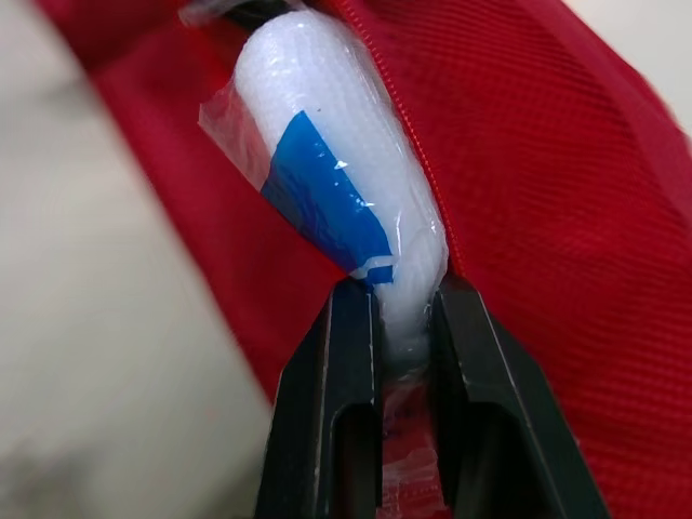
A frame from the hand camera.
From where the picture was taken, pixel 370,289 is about 0.074 m away.
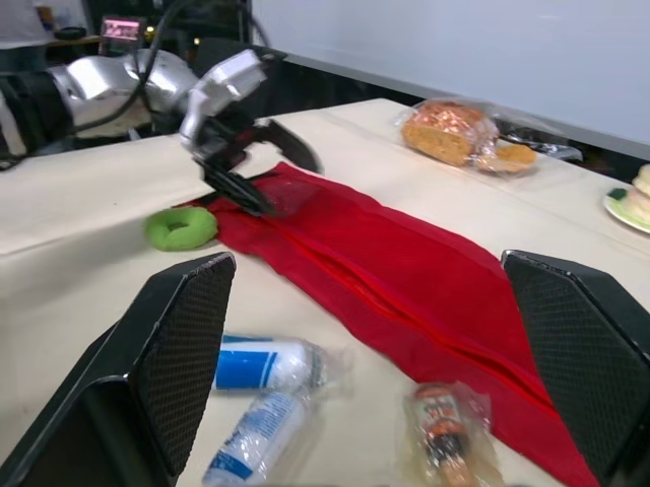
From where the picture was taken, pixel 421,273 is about 0.384 m away.
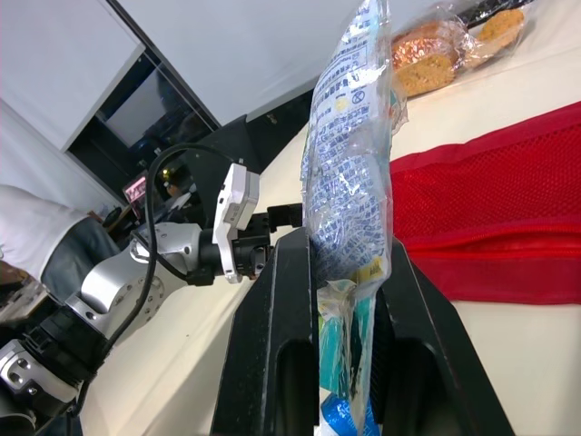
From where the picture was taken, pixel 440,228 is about 0.292 m away.
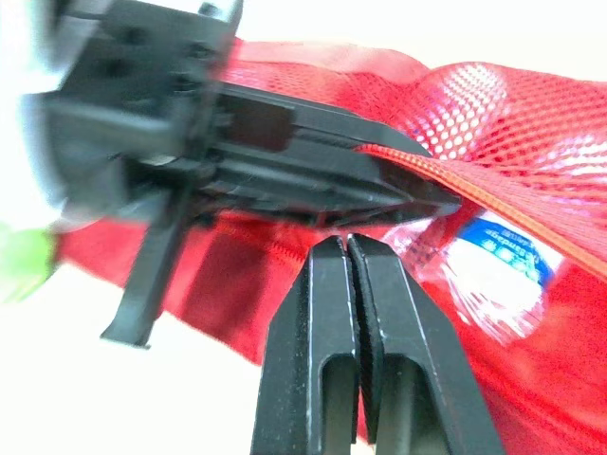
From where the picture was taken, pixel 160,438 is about 0.155 m away.
